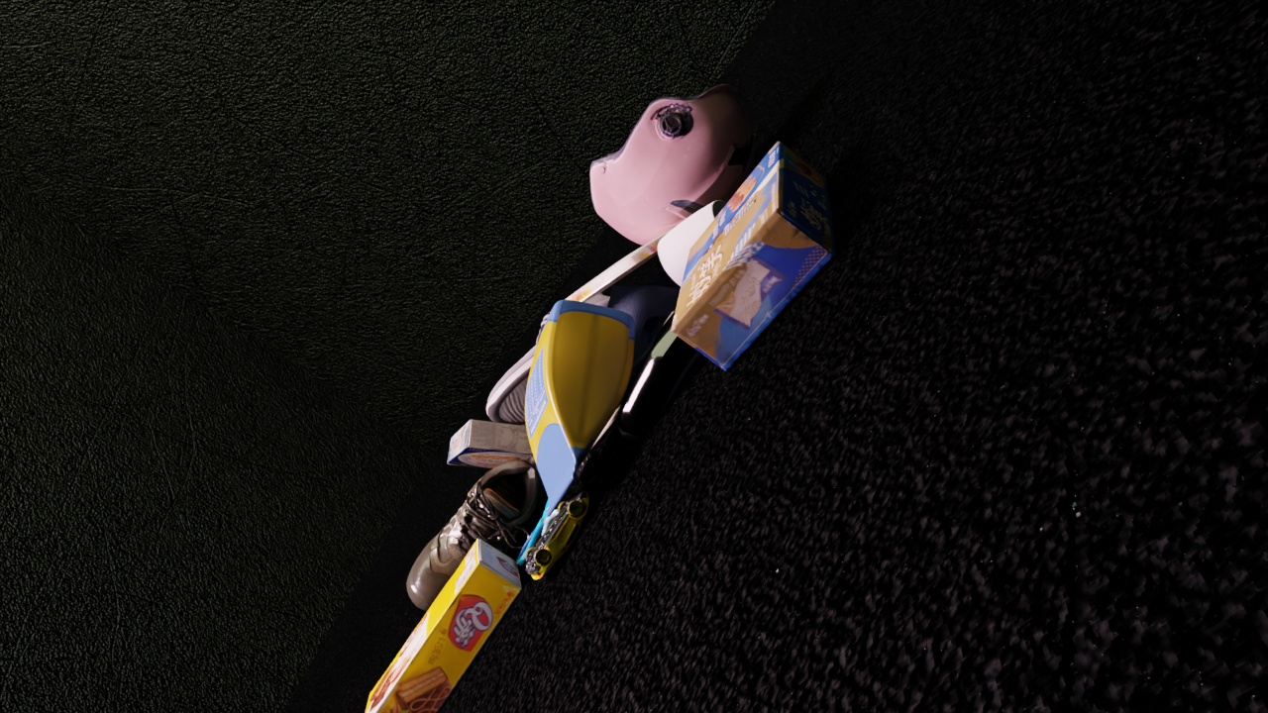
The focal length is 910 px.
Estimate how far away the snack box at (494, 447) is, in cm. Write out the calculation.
Edge pixels: (448, 444), (531, 452)
Actual size across the line of sight ≈ 11.7 cm
Size in pixels = sqrt((531 - 448)^2 + (452 - 444)^2) = 83 px
Distance from the camera = focal length * actual size / size in pixels = 910 * 11.7 / 83 = 128.3 cm
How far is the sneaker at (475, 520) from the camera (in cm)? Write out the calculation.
Edge pixels: (533, 466), (420, 609)
Actual size across the line of sight ≈ 23.3 cm
Size in pixels = sqrt((533 - 420)^2 + (609 - 466)^2) = 182 px
Distance from the camera = focal length * actual size / size in pixels = 910 * 23.3 / 182 = 116.5 cm
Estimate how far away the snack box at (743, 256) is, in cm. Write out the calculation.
Edge pixels: (822, 177), (684, 342)
Actual size across the line of sight ≈ 20.8 cm
Size in pixels = sqrt((822 - 684)^2 + (342 - 177)^2) = 215 px
Distance from the camera = focal length * actual size / size in pixels = 910 * 20.8 / 215 = 88.0 cm
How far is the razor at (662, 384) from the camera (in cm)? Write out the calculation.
Edge pixels: (681, 341), (622, 436)
Actual size across the line of sight ≈ 11.7 cm
Size in pixels = sqrt((681 - 622)^2 + (436 - 341)^2) = 112 px
Distance from the camera = focal length * actual size / size in pixels = 910 * 11.7 / 112 = 95.1 cm
